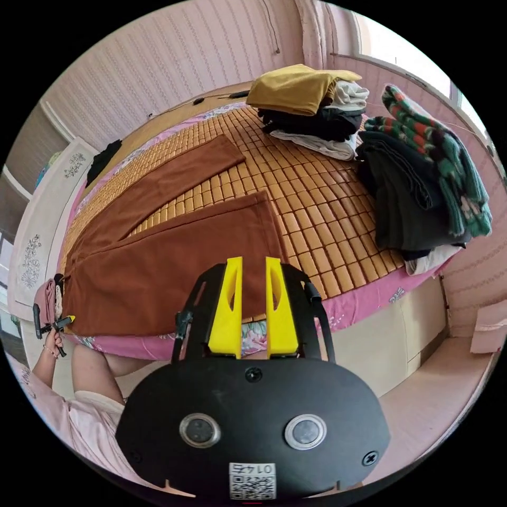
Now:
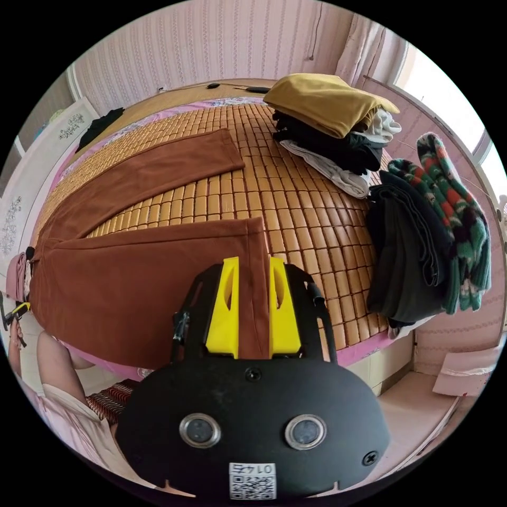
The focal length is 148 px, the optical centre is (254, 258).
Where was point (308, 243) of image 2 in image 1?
[310, 201]
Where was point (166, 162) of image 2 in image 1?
[179, 171]
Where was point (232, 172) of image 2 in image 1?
[236, 165]
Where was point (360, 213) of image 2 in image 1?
[351, 171]
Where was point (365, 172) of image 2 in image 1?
[348, 138]
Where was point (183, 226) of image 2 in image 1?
[206, 208]
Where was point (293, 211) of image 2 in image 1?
[293, 181]
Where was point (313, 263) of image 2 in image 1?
[317, 216]
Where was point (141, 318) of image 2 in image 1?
[180, 289]
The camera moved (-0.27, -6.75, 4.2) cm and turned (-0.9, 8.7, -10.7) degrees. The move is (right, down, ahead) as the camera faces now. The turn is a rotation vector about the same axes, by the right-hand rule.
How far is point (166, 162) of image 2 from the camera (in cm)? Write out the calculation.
In image 1: (179, 171)
Lens distortion: too large to triangulate
Depth by eye ≈ 27.5 cm
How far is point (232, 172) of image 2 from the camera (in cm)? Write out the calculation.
In image 1: (236, 165)
Lens distortion: too large to triangulate
Depth by eye ≈ 27.0 cm
